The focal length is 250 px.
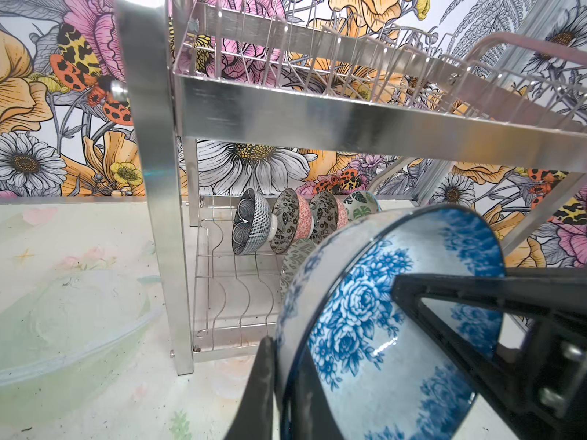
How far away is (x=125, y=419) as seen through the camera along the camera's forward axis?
29.5 cm

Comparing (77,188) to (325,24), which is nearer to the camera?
(325,24)

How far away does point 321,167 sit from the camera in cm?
66.7

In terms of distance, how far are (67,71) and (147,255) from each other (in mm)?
313

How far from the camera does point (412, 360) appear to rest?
0.149 m

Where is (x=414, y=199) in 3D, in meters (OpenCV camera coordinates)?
(0.405, -0.066, 0.851)

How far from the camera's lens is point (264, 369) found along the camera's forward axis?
0.245 feet

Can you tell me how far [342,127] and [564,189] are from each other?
0.886 ft

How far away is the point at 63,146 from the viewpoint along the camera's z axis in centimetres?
45.3

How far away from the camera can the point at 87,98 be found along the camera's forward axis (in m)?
0.414

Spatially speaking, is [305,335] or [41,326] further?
[41,326]

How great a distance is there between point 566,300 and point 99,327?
1.559 ft

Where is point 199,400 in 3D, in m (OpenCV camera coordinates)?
(-0.124, 0.221, 0.325)

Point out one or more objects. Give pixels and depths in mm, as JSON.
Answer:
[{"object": "translucent pale-green bowl", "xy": [51, 334], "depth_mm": 332}]

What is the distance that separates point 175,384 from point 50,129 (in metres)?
0.471

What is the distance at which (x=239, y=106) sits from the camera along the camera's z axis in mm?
128

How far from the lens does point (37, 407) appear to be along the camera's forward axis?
0.283 metres

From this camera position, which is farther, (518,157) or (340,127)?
(518,157)
